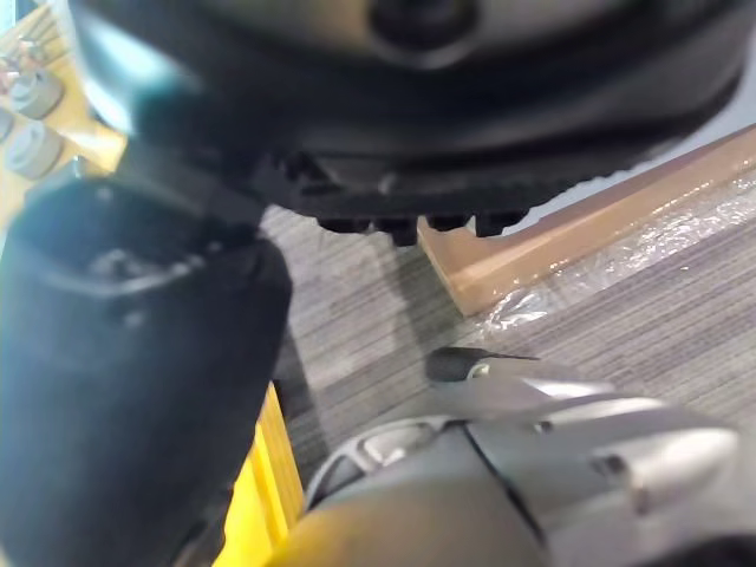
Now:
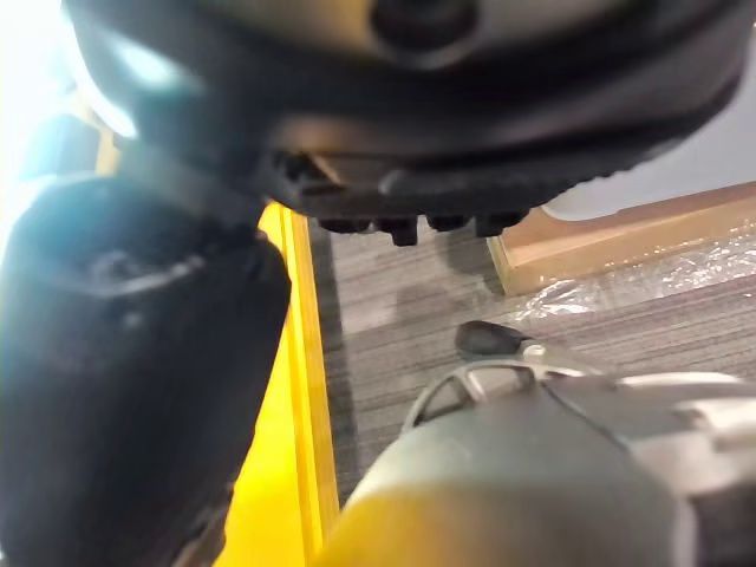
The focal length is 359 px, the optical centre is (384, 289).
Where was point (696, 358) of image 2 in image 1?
[655, 339]
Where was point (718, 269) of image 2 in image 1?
[653, 250]
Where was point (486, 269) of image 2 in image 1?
[440, 295]
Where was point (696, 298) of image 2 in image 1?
[639, 281]
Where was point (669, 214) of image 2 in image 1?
[588, 213]
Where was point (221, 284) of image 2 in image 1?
on the gripper
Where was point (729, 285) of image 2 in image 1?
[666, 262]
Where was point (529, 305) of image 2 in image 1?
[489, 321]
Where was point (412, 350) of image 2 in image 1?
[385, 392]
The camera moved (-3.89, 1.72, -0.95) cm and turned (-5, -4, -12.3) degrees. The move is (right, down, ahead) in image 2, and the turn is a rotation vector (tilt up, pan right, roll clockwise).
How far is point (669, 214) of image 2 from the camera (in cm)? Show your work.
Same point in image 1: (588, 213)
Lens distortion: small
With the camera's turn undone = (588, 213) rotated by (5, 4, 12.3) degrees = (642, 227)
Disparity in x = 642 - 669 = -27 px
Pixels from centre = 642 - 384 = 258 px
Depth = (focal length * move right - pixels from centre * move ahead) / disparity = (359 * (-3.89) - 258 * (-0.95)) / (-27) = (-1396.51 - (-245.1)) / (-27) = -1151.41 / (-27) = 42.6 cm
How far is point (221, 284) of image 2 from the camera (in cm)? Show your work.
Same point in image 1: it moves with the camera, so can't triangulate
Depth ≈ 6.1 cm
